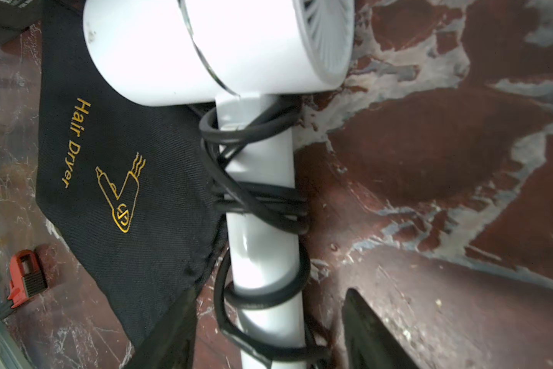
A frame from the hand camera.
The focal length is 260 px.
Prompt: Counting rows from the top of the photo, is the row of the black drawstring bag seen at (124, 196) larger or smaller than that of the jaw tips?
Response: Smaller

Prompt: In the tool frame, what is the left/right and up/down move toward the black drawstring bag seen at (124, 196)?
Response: Left 12.6 cm, down 4.4 cm

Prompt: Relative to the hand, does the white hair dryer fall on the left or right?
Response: Left

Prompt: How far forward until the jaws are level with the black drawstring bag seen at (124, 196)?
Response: 12.3 cm

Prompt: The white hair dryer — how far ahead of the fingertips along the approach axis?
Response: 2.9 cm

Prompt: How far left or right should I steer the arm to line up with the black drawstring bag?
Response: Left 12.6 cm

